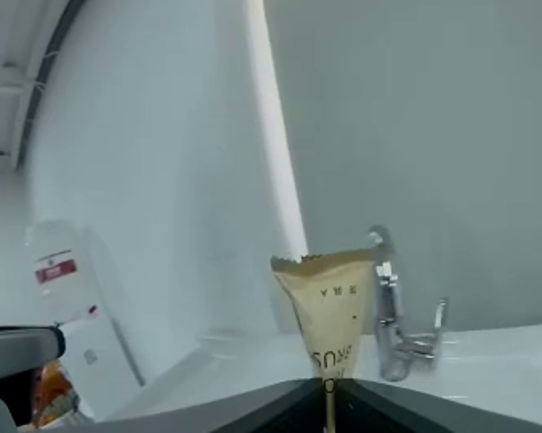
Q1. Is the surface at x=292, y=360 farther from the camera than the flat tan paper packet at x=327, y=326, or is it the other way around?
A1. The surface at x=292, y=360

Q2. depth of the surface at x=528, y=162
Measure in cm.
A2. Approximately 29.7 cm

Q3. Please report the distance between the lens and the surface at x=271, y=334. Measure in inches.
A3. Approximately 19.6 in

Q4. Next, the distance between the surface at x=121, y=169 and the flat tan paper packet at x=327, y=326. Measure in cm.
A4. Approximately 88.2 cm

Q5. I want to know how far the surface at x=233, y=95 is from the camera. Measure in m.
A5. Approximately 0.525 m

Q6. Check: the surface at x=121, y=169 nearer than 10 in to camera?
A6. No

